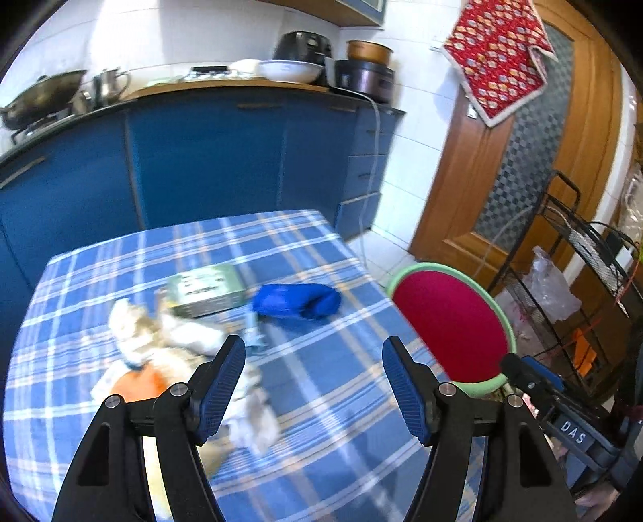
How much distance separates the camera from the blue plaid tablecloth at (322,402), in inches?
approx. 8.0 inches
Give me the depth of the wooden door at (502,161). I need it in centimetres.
approx. 81.2 centimetres
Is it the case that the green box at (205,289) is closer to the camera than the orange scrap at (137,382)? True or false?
false
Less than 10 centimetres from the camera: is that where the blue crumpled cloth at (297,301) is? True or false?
false
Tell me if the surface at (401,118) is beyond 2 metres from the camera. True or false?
false
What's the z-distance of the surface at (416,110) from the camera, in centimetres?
approx. 100.9 centimetres
